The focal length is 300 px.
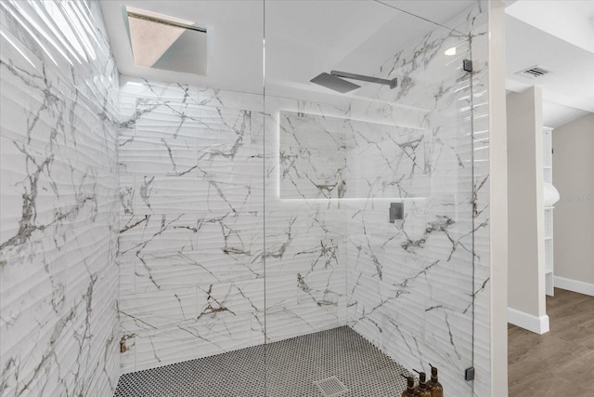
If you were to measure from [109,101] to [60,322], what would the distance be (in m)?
1.32

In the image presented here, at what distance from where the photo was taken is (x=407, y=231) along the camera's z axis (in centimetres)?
169

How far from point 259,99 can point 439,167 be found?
1095mm

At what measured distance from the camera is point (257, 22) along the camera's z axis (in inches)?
64.6

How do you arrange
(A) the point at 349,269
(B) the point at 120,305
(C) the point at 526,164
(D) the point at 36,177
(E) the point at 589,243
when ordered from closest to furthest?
(D) the point at 36,177, (A) the point at 349,269, (B) the point at 120,305, (C) the point at 526,164, (E) the point at 589,243

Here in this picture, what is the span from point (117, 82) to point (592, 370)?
3.90 m

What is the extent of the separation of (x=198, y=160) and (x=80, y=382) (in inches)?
57.6

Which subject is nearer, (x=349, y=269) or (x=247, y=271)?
(x=349, y=269)

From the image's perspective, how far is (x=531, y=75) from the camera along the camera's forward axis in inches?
100

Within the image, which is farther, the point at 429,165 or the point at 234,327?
the point at 234,327

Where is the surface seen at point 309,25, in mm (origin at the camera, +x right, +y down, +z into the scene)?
(64, -881, 1510)

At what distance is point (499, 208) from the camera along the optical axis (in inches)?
63.8

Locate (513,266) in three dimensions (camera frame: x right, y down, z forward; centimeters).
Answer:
(214, 67, 292)

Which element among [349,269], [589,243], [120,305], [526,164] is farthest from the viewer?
[589,243]

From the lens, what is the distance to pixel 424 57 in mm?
1692

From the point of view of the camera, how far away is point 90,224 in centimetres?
144

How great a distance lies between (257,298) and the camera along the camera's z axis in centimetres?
201

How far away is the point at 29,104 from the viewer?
0.84 meters

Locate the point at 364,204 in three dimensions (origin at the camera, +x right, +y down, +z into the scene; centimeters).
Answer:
(36, 3, 158)

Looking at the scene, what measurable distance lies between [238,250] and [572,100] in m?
3.93

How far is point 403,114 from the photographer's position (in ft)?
5.43

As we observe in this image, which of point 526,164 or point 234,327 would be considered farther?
point 526,164

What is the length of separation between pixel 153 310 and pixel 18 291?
5.03ft
